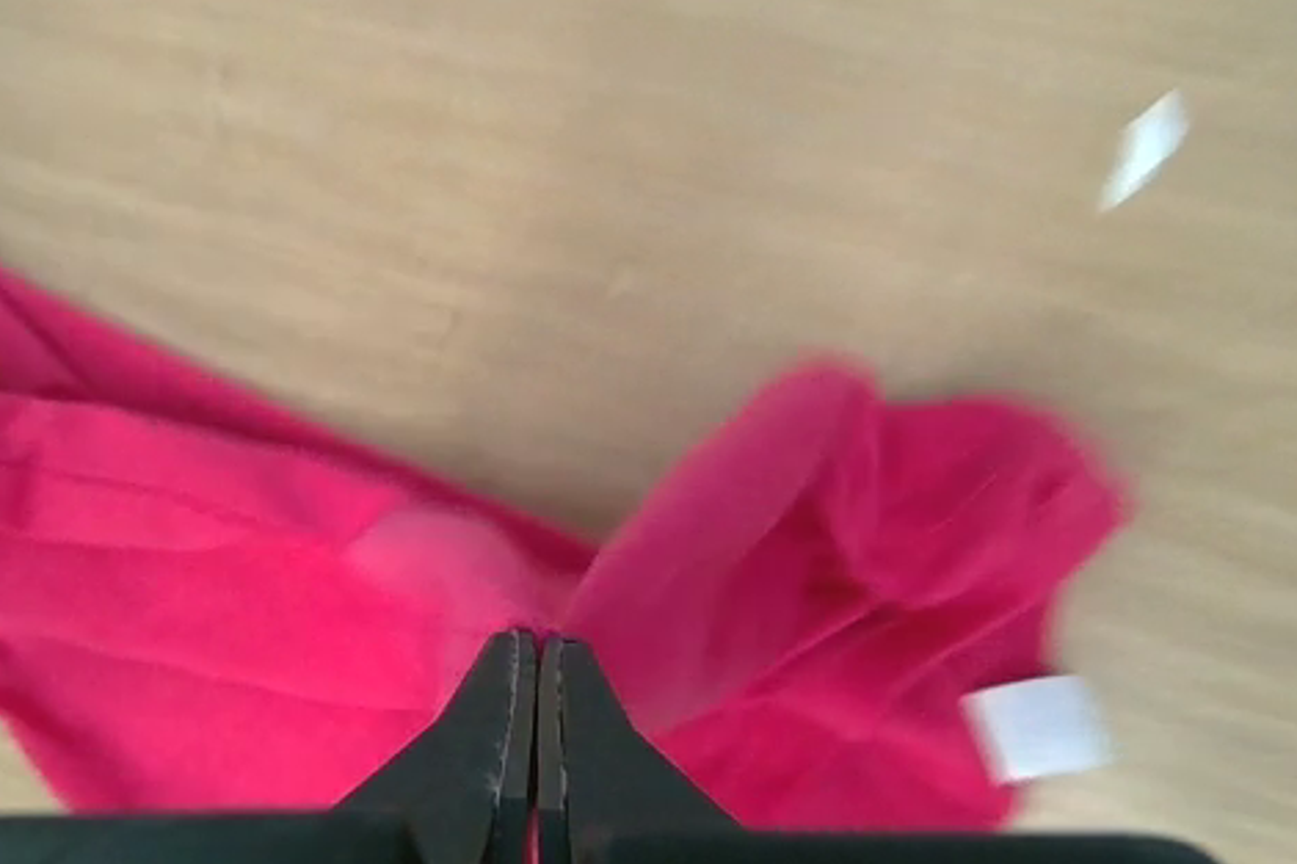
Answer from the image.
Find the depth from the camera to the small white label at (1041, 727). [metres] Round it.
0.29 m

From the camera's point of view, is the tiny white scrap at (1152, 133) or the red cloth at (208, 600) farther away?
the red cloth

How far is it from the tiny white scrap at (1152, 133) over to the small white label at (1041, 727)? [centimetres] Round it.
17 cm

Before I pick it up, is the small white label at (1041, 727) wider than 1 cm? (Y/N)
Y

